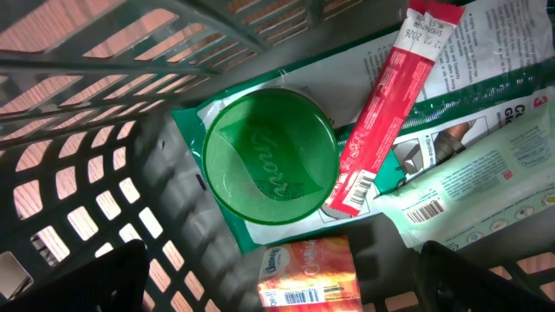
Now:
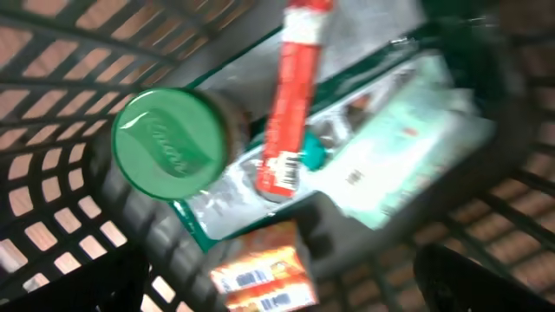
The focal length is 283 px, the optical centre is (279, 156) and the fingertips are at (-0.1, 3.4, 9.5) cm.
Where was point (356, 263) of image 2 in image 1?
[403, 290]
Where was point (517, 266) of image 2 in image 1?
out of view
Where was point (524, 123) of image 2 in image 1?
out of view
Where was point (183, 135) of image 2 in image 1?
[292, 155]
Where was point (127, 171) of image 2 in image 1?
[211, 179]
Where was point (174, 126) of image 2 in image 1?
[285, 143]
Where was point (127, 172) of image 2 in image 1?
[212, 180]
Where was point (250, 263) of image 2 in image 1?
[303, 282]
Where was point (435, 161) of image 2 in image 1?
[521, 209]
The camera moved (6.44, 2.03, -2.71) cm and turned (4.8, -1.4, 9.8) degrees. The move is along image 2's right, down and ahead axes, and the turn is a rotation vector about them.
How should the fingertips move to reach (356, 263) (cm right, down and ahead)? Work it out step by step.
In image 1: (403, 290)
Lens distortion: small
Without the rotation = (403, 290) rotated by (-4.8, 1.4, -9.8) degrees = (441, 297)
Parallax in x = 441 − 356 = 85 px
Pixels from centre = 441 − 279 = 162 px
Depth = (focal length × move right − pixels from centre × move ahead) ÷ parallax = (283 × 6.44 − 162 × (-2.71)) ÷ 85 = (1822.52 − (-439.02)) ÷ 85 = 2261.54 ÷ 85 = 26.6 cm
Right of the camera = (x − centre x) × depth ÷ focal length = (356 − 279) × 26.6 ÷ 283 = 7.2 cm
Down from the camera = (y − centre y) × depth ÷ focal length = (263 − 156) × 26.6 ÷ 283 = 10.1 cm
Offset = (right, down, depth) − fingertips = (7.2, 10.1, 26.6) − (-0.1, 3.4, 9.5) = (7.3, 6.7, 17.1) cm
Between the fingers? no
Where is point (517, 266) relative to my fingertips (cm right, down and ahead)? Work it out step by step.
In image 1: out of view, so can't triangulate
Depth ≈ 17.5 cm
Right of the camera ≈ 14.9 cm
Down from the camera ≈ 6.9 cm
Offset = (right, down, depth) − fingertips = (14.9, 6.9, 17.5) − (-0.1, 3.4, 9.5) = (15.0, 3.5, 8.0) cm
Between the fingers? no
